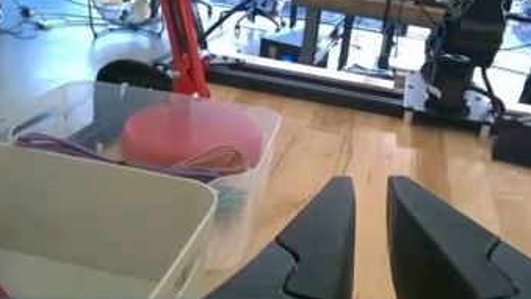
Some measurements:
1. Does reaching the white bin seen at (88, 232) mean moving the hand left or right?
left
2. I need the approach-axis distance from the fingertips to the white bin seen at (88, 232). Give it in centimeters. Number only.
19
